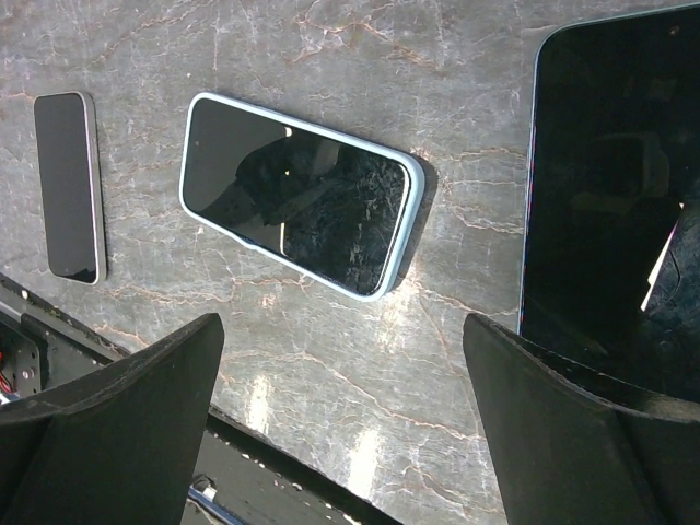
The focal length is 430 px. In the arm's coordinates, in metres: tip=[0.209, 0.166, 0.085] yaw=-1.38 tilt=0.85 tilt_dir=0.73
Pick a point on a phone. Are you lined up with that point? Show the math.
Phone: pixel (317, 197)
Where the gripper would land if lowered vertically: (418, 284)
Offset right in the picture ≈ -0.050 m
Offset up in the picture ≈ 0.043 m
Picture right, in the arm's axes = (cos(yaw), sin(yaw)) = (cos(-1.38), sin(-1.38)) = (0.190, -0.982)
Picture up, in the arm's axes = (-sin(yaw), cos(yaw)) = (0.982, 0.190)
Move = offset right × picture right + offset up × picture up = -0.050 × (0.190, -0.982) + 0.043 × (0.982, 0.190) = (0.033, 0.057) m
New position = tip + move = (0.209, 0.166) + (0.033, 0.057) = (0.242, 0.223) m
Length of the move = √(0.033² + 0.057²) = 0.066 m
Lined up (within 0.02 m)? 0.066 ≥ 0.02, so no
